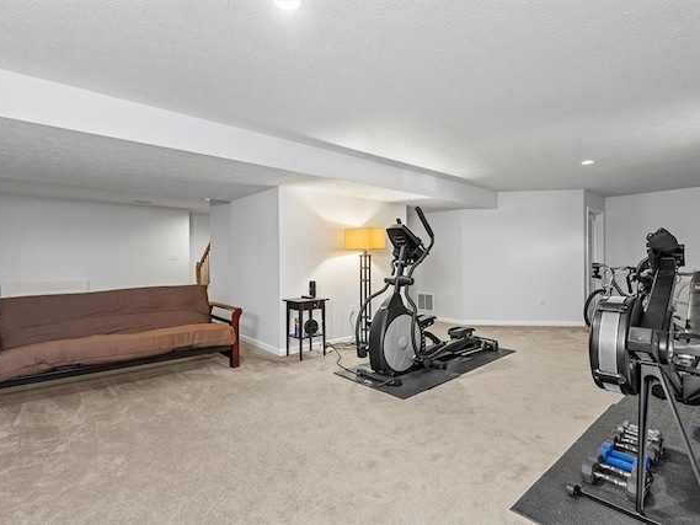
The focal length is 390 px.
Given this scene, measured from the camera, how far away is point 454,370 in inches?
156

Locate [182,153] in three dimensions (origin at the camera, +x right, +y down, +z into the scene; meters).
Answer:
(-1.33, -0.87, 3.09)

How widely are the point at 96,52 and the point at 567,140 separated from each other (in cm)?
383

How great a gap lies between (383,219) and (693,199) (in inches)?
203

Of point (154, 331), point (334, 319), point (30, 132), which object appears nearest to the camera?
point (30, 132)

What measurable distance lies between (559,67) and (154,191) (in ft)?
14.9

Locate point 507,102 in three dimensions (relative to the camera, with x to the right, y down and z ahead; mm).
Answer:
(1126, -1145, 2816)

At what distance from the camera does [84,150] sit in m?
2.98

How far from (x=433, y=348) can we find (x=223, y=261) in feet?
12.4

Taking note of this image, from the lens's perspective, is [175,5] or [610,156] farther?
[610,156]

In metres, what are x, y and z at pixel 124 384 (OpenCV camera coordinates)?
(-2.10, 1.13, 3.62)

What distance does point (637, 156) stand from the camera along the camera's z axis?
4.39 meters

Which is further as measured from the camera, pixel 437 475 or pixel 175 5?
pixel 437 475

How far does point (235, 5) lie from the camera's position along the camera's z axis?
5.62ft

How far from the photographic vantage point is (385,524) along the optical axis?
1750 mm

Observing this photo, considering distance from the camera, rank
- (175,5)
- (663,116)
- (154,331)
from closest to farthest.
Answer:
(175,5) → (663,116) → (154,331)

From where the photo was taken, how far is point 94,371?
134 inches

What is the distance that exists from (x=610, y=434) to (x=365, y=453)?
1.60 metres

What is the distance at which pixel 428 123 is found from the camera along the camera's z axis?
127 inches

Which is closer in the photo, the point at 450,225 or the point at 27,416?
the point at 27,416

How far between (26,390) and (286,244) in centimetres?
281

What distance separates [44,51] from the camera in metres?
2.08

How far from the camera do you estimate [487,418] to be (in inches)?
113
